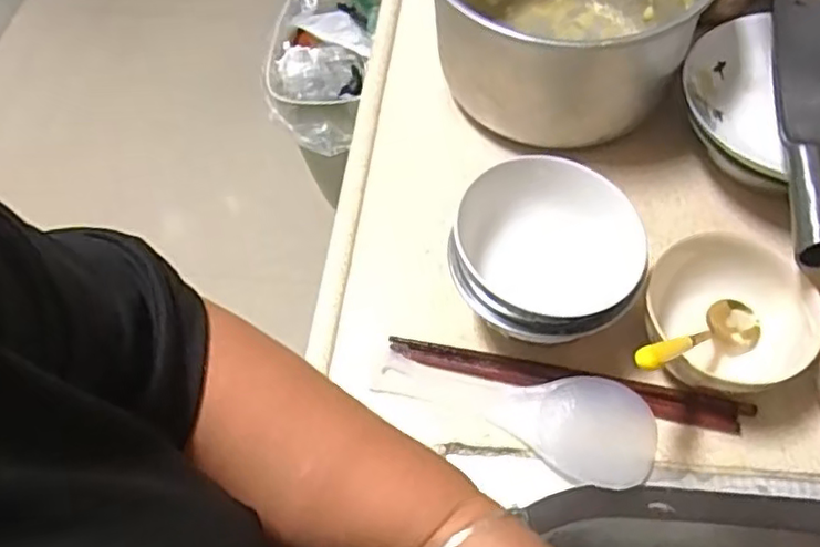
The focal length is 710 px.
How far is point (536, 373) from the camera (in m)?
0.495
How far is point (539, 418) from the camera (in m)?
0.485
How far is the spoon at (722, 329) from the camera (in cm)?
46.1
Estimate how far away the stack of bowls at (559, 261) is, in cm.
50.0
